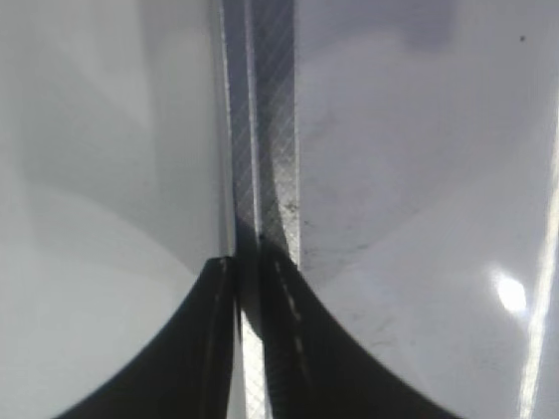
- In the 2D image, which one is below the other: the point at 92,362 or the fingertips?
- The point at 92,362 appears below the fingertips in the 2D image.
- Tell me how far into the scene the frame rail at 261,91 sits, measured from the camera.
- In camera coordinates, the frame rail at 261,91 has a depth of 4.1 inches.
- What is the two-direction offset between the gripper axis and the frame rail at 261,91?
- Pointing the fingers straight at the frame rail at 261,91 calls for a shift of 0.1 inches to the right and 2.0 inches up.
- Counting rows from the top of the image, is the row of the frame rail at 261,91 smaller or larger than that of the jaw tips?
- The row number is smaller for the frame rail at 261,91.
